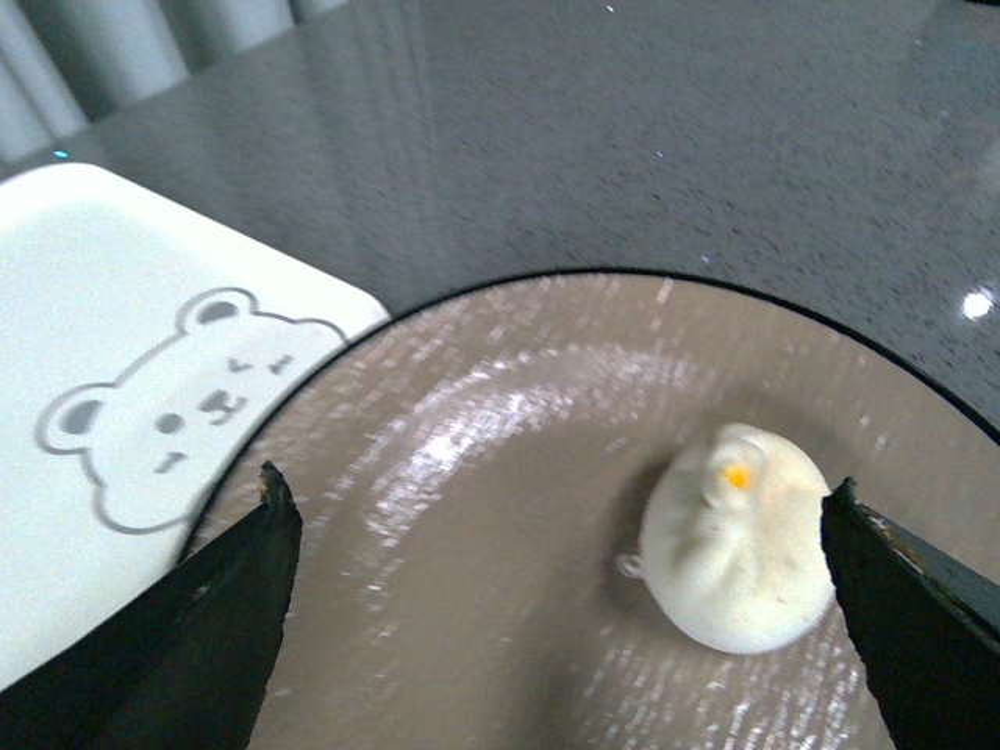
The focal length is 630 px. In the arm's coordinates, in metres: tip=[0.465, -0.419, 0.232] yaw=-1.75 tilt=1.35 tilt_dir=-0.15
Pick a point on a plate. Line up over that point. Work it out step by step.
Plate: pixel (474, 457)
Going straight down, the gripper lands at: (568, 698)
Error right in the picture ≈ -0.024 m
Error up in the picture ≈ 0.067 m
Picture right, in the arm's axes = (cos(yaw), sin(yaw)) = (cos(-1.75), sin(-1.75)) = (-0.178, -0.984)
Picture up, in the arm's axes = (-sin(yaw), cos(yaw)) = (0.984, -0.178)
Move = error right * picture right + error up * picture up = -0.024 * (-0.178, -0.984) + 0.067 * (0.984, -0.178) = (0.070, 0.012) m
Goal = tip + move = (0.465, -0.419) + (0.070, 0.012) = (0.535, -0.407) m
Length of the move = sqrt(0.070^2 + 0.012^2) = 0.071 m
Already lined up (within 0.02 m)? 0.071 >= 0.02, so no
